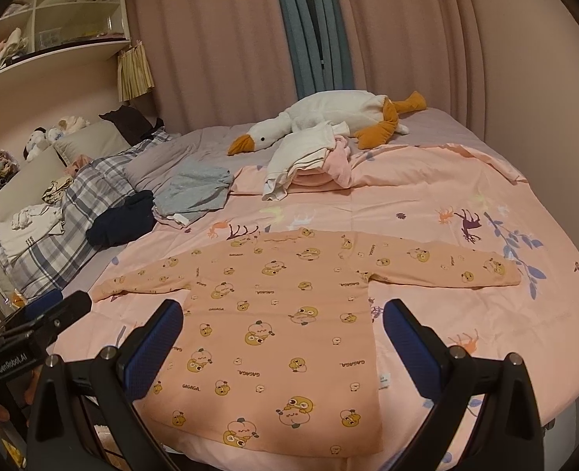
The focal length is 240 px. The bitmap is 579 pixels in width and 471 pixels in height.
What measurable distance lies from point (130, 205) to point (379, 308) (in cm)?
82.3

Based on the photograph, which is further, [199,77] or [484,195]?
[199,77]

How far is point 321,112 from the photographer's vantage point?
88.1 cm

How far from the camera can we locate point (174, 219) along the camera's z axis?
0.701m

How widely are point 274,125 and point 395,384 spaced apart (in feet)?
3.478

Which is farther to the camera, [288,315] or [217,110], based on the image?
[217,110]

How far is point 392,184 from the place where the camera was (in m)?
0.656

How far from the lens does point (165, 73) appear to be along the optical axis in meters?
1.232

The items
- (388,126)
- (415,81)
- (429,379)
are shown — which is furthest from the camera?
(415,81)

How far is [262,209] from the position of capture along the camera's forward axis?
65.9 cm

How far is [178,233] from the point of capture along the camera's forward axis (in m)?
0.666

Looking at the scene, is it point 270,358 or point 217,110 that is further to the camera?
point 217,110

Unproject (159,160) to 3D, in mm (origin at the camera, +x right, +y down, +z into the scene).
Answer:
(-604, -345, 956)

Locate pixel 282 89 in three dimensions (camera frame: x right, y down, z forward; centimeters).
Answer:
(-4.2, -89.1, 127.4)

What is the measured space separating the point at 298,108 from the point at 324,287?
88.4 cm

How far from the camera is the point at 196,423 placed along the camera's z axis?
0.796ft

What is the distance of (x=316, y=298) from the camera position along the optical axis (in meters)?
0.403

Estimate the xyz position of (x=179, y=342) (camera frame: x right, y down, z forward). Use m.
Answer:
(-0.195, 0.191, 0.362)

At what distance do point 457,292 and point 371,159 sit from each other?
49.5 cm

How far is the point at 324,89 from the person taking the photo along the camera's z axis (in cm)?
120.0

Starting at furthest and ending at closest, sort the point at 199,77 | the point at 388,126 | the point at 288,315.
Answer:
1. the point at 199,77
2. the point at 388,126
3. the point at 288,315

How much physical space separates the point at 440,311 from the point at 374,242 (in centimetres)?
21.1

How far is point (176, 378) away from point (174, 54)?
1794mm
